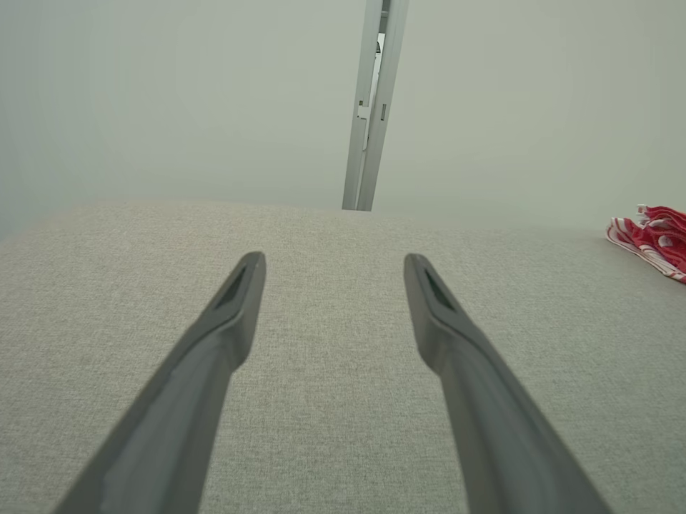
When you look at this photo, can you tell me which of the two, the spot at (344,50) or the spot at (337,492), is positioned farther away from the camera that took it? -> The spot at (344,50)
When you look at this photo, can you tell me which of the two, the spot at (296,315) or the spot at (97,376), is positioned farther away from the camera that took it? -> The spot at (296,315)
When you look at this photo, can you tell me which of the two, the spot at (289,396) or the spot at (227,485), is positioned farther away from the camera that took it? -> The spot at (289,396)
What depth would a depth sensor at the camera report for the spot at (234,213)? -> 18.6 in
